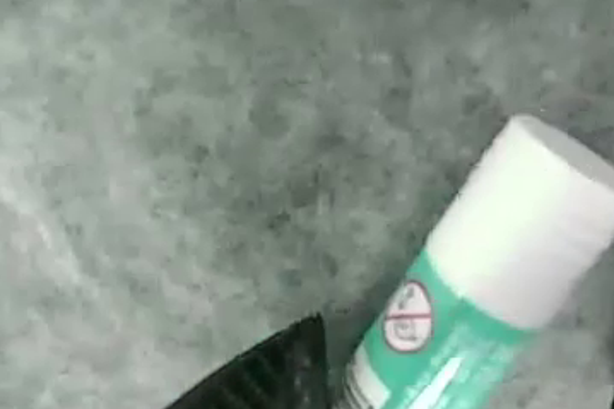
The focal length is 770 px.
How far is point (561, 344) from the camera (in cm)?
12.2
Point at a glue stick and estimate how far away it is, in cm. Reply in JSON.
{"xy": [541, 204], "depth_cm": 10.2}
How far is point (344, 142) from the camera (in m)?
0.114
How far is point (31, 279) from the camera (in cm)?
12.7
